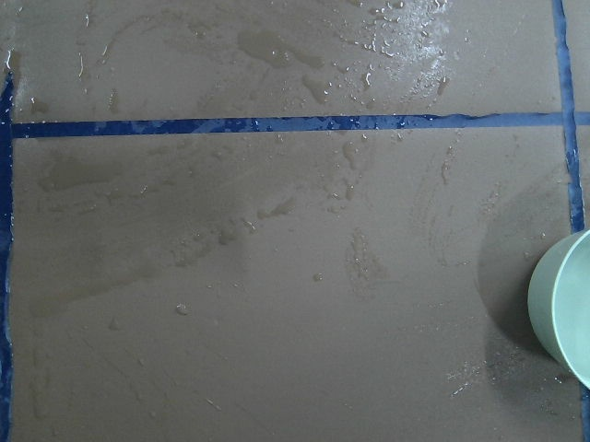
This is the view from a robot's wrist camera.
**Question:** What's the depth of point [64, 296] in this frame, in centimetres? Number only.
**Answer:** 28.5

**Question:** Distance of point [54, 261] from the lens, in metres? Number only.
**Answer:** 0.286

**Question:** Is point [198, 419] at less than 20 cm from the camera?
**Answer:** no

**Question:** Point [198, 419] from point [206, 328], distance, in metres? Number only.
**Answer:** 0.060

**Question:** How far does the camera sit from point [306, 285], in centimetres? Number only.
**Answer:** 29.6

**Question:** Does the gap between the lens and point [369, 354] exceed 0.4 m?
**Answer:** no

